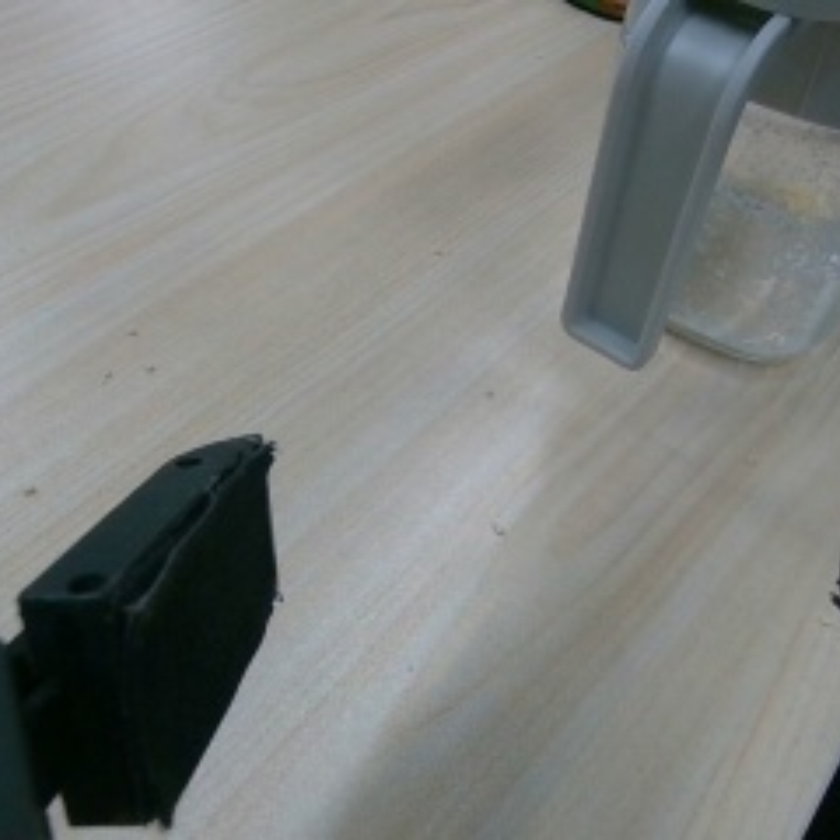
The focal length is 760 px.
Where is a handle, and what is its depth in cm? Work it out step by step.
Pixel: (698, 43)
Endpoints: (600, 147), (710, 193)
Apparent size = √((710 − 600)² + (193 − 147)²) = 119 px
True size ≈ 2.2 cm
Distance = focal length × true size ÷ apparent size = 760 × 2.2 ÷ 119 = 14.1 cm
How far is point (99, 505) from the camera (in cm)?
16.4
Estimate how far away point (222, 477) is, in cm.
8.5
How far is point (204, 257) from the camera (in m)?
0.21
